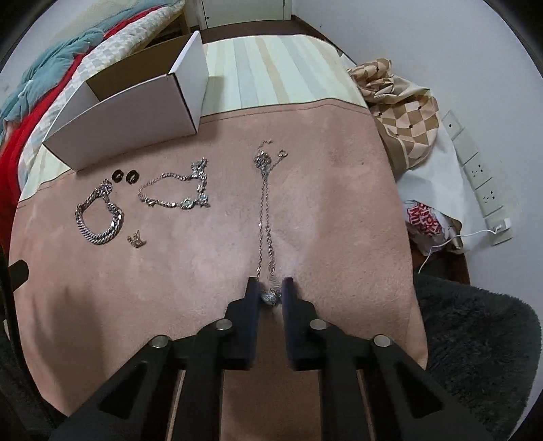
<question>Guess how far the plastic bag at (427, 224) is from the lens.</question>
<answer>41.8 centimetres</answer>
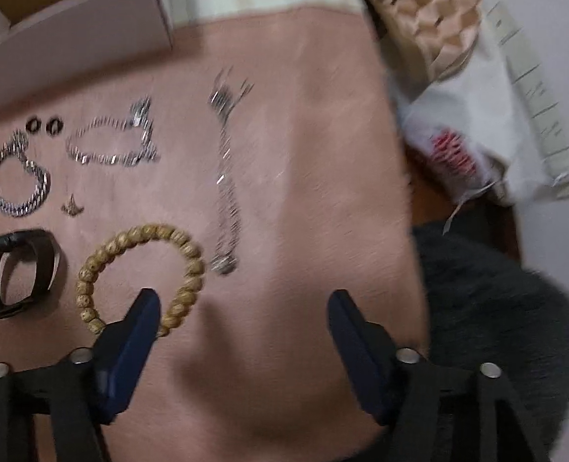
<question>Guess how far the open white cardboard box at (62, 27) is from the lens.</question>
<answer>11.2 centimetres</answer>
